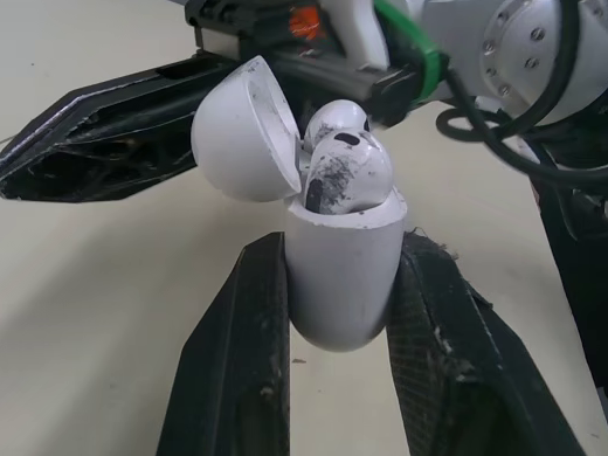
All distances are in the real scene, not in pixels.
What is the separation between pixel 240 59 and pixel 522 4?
0.121m

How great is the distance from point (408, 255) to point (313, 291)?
17 millimetres

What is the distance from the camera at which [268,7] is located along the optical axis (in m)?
0.130

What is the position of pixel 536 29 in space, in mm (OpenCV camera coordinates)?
(94, -80, 182)

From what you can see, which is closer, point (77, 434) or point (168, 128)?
point (168, 128)

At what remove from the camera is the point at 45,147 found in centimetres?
10.1

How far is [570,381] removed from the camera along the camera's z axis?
0.277 m

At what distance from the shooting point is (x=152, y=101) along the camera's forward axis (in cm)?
11.7

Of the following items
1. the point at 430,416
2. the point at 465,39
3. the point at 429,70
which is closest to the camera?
the point at 430,416

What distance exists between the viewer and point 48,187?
107 millimetres

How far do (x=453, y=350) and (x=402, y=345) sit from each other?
0.56 inches

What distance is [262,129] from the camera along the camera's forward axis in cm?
7.8

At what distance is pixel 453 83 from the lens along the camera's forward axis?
6.88 inches

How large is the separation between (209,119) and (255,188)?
15 millimetres

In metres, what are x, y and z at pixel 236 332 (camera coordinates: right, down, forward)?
(-0.009, 0.015, 0.065)

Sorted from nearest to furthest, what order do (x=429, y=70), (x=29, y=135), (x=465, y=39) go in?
(x=29, y=135) → (x=429, y=70) → (x=465, y=39)

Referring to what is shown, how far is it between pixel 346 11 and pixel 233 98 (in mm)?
76

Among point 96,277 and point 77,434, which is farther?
point 96,277

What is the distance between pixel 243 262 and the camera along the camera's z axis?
8.0 cm

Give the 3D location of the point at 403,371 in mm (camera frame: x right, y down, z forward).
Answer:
(16, 23, 75)

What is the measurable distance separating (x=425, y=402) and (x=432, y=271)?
0.019 meters

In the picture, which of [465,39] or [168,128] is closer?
[168,128]

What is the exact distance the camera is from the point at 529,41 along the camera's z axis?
0.606 ft
